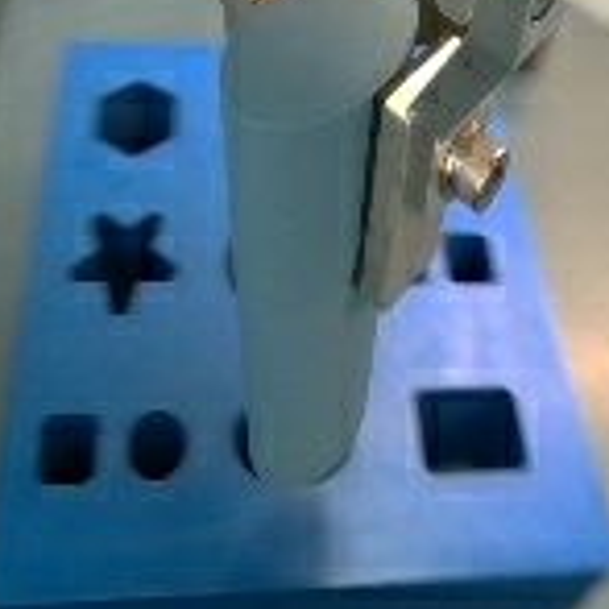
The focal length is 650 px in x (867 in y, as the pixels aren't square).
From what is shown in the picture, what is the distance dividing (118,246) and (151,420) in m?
0.076

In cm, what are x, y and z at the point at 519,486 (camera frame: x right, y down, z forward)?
(8.2, 5.2, 24.6)

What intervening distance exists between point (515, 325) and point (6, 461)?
8.24 inches

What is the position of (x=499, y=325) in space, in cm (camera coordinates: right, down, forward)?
(8.4, 0.7, 28.1)

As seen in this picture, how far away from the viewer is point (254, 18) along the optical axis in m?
0.125

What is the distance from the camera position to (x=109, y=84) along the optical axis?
1.091 ft

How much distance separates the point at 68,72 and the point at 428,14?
219mm

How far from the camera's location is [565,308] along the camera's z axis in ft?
1.162

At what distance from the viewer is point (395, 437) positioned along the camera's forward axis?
251 millimetres

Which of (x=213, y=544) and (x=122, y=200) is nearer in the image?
(x=213, y=544)

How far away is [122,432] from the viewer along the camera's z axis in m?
0.242

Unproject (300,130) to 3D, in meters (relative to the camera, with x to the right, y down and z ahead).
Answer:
(-0.001, -0.022, 0.112)

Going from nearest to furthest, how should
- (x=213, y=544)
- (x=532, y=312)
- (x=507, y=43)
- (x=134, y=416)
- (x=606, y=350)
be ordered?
(x=507, y=43) → (x=213, y=544) → (x=134, y=416) → (x=532, y=312) → (x=606, y=350)

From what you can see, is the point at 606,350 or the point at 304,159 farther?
the point at 606,350

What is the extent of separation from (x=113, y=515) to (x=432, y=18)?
1.000 ft

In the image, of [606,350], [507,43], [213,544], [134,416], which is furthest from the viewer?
[606,350]

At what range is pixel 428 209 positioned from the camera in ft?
0.396

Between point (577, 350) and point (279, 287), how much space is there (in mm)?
255

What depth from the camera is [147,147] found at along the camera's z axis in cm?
35.8

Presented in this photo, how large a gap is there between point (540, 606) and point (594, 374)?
11.5 cm

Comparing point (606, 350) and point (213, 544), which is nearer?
point (213, 544)

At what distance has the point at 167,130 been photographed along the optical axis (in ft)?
1.135

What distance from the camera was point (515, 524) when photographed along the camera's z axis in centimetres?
23.9
